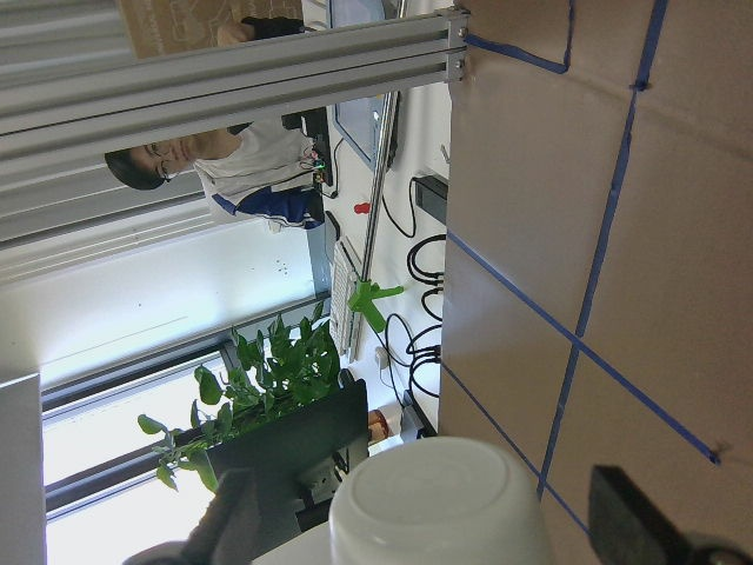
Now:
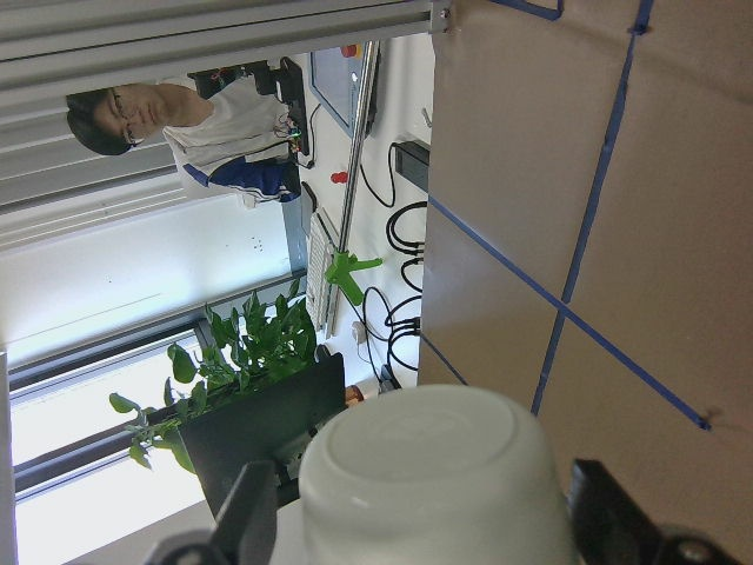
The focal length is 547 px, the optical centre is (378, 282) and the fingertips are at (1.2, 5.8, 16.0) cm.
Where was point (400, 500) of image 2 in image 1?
[410, 543]
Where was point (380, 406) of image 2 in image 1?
[397, 455]
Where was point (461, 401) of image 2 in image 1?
[464, 454]
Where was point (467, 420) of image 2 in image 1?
[468, 471]
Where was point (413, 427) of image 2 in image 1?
[422, 478]
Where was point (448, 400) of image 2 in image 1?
[453, 452]
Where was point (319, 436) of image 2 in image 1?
[345, 480]
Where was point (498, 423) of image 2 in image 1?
[492, 474]
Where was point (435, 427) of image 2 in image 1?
[441, 478]
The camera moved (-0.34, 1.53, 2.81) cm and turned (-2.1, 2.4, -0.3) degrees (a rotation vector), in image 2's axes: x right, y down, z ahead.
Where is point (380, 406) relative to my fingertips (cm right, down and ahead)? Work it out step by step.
Match in image 1: (397, 455)
Lens distortion: small
Without the rotation = (397, 455) rotated by (2.1, -2.4, 0.3) degrees = (373, 433)
Parallax in y = 433 − 406 = 27 px
Pixels from centre = 433 − 282 = 151 px
Depth = (focal length × move down − pixels from centre × move ahead) / parallax = (547 × 1.53 − 151 × 2.81) / 27 = (836.91 − 424.31) / 27 = 412.6 / 27 = 15.3 cm
Right of the camera = (x − centre x) × depth / focal length = (380 − 378) × 15.3 / 547 = 0.1 cm
Down from the camera = (y − centre y) × depth / focal length = (406 − 282) × 15.3 / 547 = 3.5 cm
From the fingertips = (right, down, depth) − fingertips = (0.1, 3.5, 15.3) − (1.2, 5.8, 16.0) = (-1.1, -2.3, -0.7) cm
Would the fingertips close on that exact spot? no
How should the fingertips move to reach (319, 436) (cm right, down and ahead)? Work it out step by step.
Match in image 1: (345, 480)
Lens distortion: small
Without the rotation = (345, 480) rotated by (2.1, -2.4, 0.3) degrees = (322, 458)
Parallax in y = 458 − 436 = 22 px
Pixels from centre = 458 − 282 = 176 px
Depth = (focal length × move down − pixels from centre × move ahead) / parallax = (547 × 1.53 − 176 × 2.81) / 22 = (836.91 − 494.56) / 22 = 342.35 / 22 = 15.6 cm
Right of the camera = (x − centre x) × depth / focal length = (319 − 378) × 15.6 / 547 = -1.7 cm
Down from the camera = (y − centre y) × depth / focal length = (436 − 282) × 15.6 / 547 = 4.4 cm
From the fingertips = (right, down, depth) − fingertips = (-1.7, 4.4, 15.6) − (1.2, 5.8, 16.0) = (-2.9, -1.4, -0.4) cm
Would the fingertips close on that exact spot? maybe
